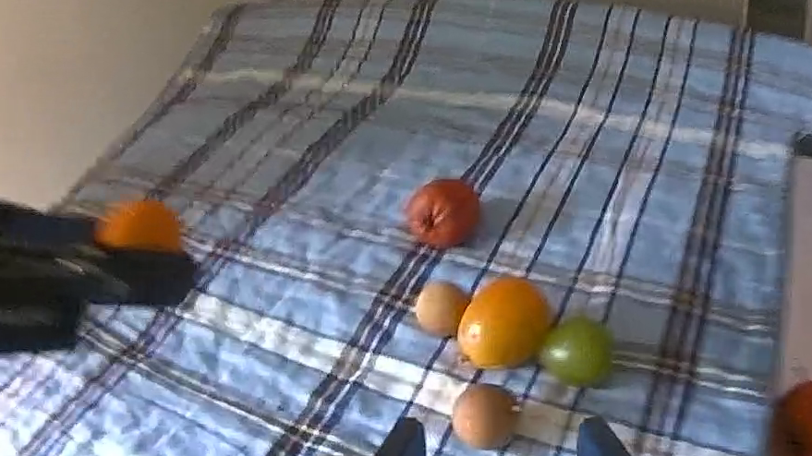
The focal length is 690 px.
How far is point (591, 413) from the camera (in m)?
0.251
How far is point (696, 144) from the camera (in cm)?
38.6
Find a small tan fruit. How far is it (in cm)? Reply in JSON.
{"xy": [483, 415], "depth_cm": 23.5}
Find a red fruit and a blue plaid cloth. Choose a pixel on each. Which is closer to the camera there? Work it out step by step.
Red fruit: pixel (444, 210), depth ≈ 31.5 cm
Blue plaid cloth: pixel (306, 141), depth ≈ 41.7 cm
Depths: 31.5 < 41.7
Answer: red fruit
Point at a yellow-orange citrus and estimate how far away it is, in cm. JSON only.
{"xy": [504, 321], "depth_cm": 25.8}
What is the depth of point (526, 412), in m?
0.255
